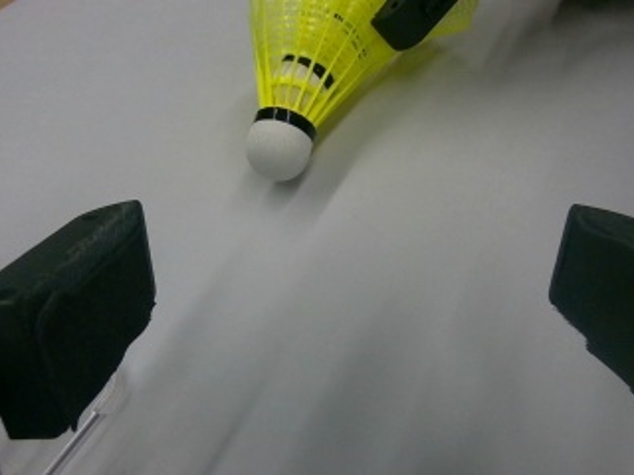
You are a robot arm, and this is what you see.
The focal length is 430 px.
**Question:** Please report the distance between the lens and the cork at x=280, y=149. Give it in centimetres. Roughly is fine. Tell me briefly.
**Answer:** Approximately 18 cm.

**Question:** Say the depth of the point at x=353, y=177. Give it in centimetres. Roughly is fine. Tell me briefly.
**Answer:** Looks like 19 cm.

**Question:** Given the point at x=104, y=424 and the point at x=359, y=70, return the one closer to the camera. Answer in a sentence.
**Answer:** The point at x=104, y=424 is nearer the lens.

